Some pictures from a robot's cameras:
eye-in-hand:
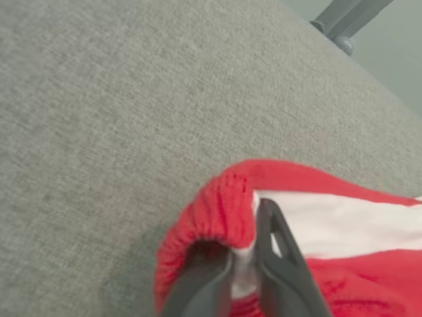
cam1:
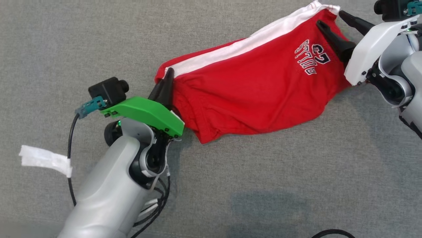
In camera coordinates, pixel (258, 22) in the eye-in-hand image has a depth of 21.5 cm.
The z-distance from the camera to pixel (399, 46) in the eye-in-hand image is 54.3 cm.
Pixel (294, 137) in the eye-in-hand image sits 18.2 cm from the camera.
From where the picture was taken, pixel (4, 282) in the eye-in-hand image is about 9.5 cm away.
